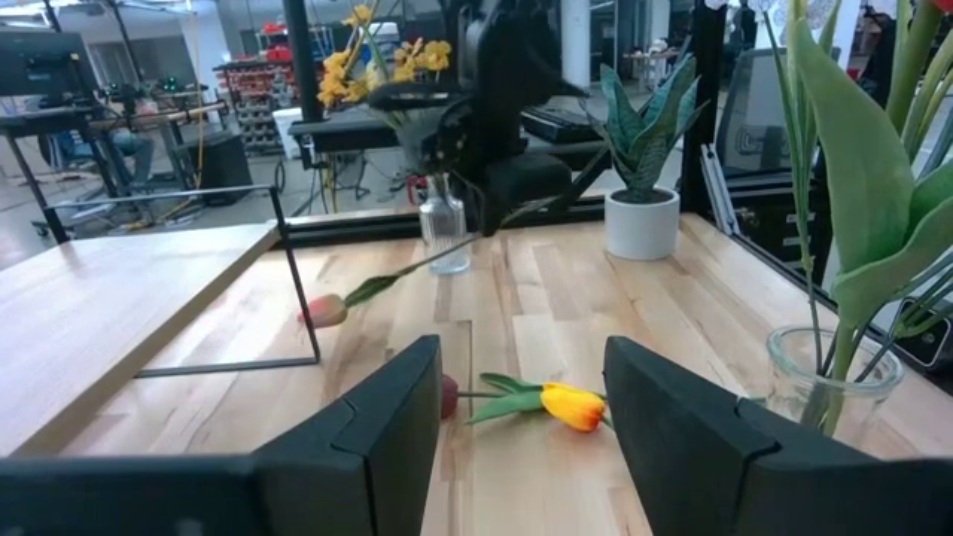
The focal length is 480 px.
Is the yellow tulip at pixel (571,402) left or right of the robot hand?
Right
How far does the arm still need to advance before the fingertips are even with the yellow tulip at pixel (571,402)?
About 9.1 in
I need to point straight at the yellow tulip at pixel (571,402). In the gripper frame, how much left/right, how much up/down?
2.4 in right / 6.8 in down
